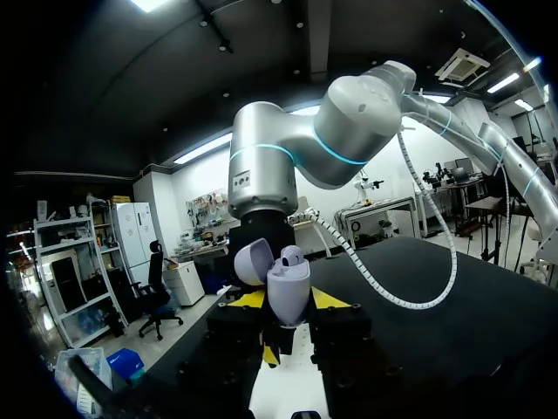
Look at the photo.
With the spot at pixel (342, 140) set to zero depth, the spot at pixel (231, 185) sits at 3.2 centimeters.
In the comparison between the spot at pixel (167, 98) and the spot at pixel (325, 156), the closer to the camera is the spot at pixel (325, 156).
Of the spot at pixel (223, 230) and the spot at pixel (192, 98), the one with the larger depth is the spot at pixel (223, 230).
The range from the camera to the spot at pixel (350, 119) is 16.6 centimeters.
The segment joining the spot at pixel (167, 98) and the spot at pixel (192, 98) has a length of 44.6 centimeters.
